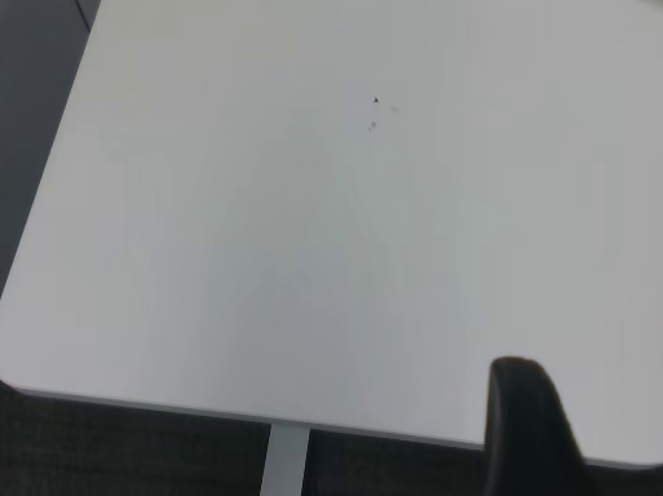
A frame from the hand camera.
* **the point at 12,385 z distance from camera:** 19 inches.
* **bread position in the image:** Not in view.
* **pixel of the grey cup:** Not visible.
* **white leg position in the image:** 282,483
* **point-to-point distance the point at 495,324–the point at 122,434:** 33 inches.
